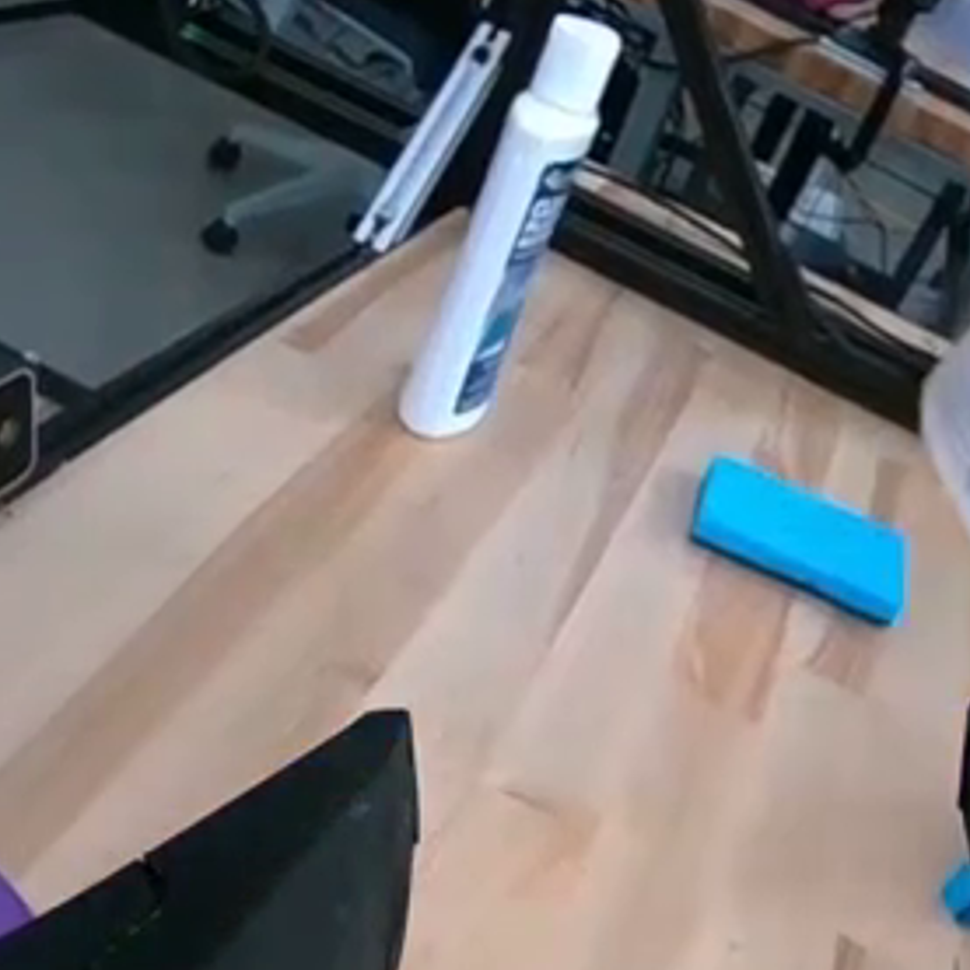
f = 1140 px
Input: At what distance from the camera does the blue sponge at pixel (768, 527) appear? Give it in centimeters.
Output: 53.1
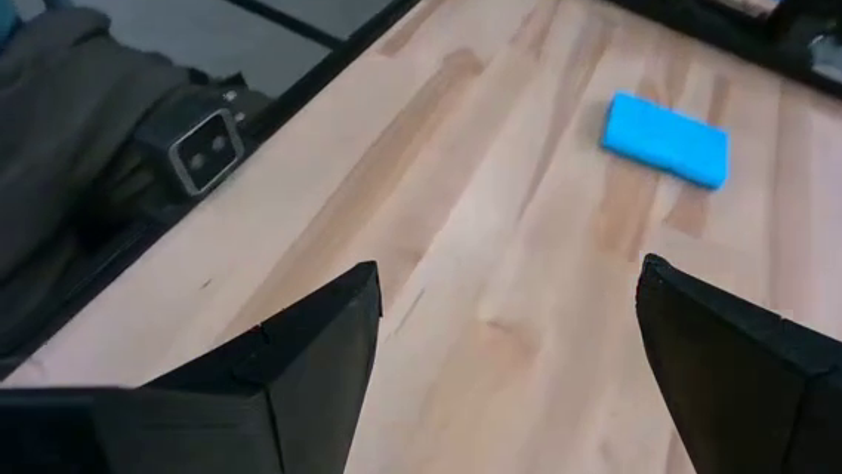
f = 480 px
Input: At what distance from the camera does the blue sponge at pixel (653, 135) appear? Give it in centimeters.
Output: 39.9
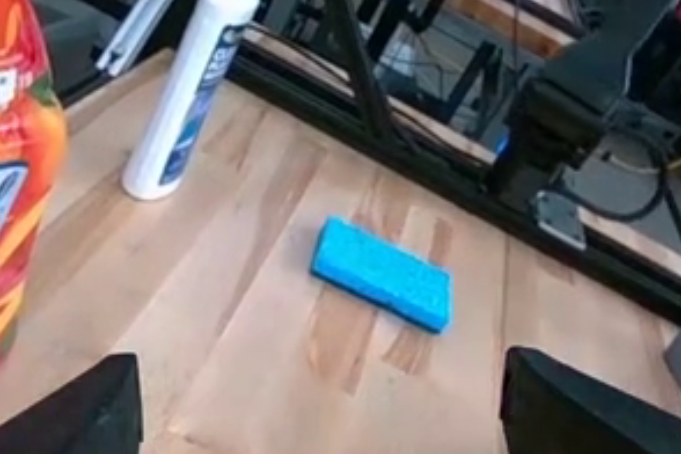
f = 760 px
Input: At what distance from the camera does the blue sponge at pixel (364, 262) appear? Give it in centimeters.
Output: 54.2
